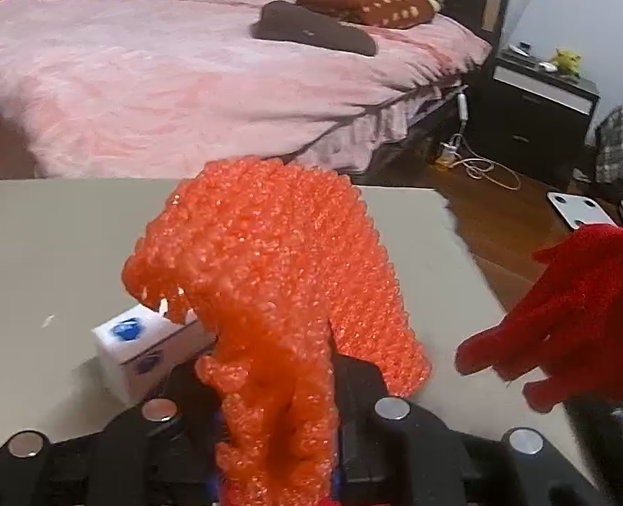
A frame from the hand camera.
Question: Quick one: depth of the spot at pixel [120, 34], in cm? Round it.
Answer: ~90 centimetres

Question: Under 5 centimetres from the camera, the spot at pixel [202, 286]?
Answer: no

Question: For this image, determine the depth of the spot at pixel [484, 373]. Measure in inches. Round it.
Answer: ~12 inches

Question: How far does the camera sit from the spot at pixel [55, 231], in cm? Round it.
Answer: ~36 centimetres

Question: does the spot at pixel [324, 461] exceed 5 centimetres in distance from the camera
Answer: yes

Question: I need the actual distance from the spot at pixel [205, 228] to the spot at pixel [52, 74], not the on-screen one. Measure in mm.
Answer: ~653 millimetres

